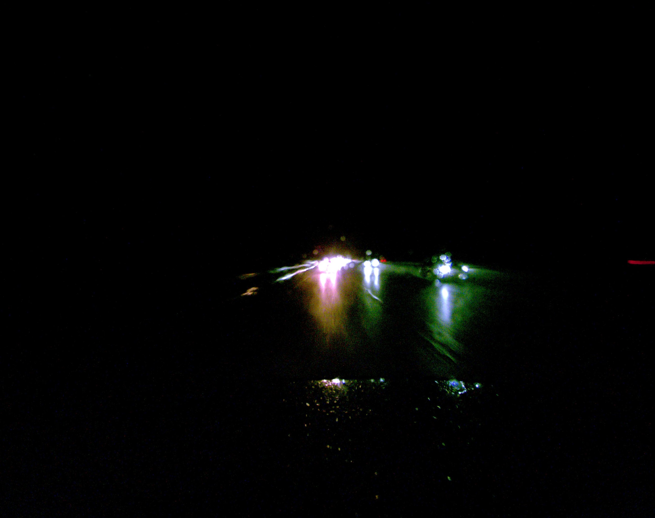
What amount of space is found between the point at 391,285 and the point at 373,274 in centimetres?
884

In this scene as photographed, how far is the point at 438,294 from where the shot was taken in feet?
33.9

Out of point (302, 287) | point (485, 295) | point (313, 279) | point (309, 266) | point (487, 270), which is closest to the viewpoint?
point (485, 295)

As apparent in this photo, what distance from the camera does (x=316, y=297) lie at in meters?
10.2

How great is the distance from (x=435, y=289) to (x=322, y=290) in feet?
19.2

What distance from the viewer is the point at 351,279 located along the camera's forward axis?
1828cm

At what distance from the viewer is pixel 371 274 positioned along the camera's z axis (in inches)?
912

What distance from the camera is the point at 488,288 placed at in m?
11.5

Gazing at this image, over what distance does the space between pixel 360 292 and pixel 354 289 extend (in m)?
1.32

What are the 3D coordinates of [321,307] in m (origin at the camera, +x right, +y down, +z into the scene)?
(-0.25, 1.64, 8.23)

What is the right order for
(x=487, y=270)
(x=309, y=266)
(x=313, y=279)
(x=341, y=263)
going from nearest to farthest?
(x=313, y=279) < (x=487, y=270) < (x=309, y=266) < (x=341, y=263)

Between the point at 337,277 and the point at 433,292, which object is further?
the point at 337,277

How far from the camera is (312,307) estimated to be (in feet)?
26.6

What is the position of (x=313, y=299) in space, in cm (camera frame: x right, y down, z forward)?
(-64, 162, 984)

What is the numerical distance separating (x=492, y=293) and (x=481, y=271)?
13846 millimetres

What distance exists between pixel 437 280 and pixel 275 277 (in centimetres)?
1331

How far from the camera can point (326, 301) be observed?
30.8ft

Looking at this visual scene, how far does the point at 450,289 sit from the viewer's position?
452 inches

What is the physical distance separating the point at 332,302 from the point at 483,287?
8.27m

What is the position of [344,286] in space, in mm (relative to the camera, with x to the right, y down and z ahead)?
(945, 1535, 14208)

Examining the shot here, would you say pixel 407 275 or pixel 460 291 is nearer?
pixel 460 291

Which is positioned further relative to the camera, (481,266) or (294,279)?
(481,266)

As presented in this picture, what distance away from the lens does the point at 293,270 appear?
3369 centimetres
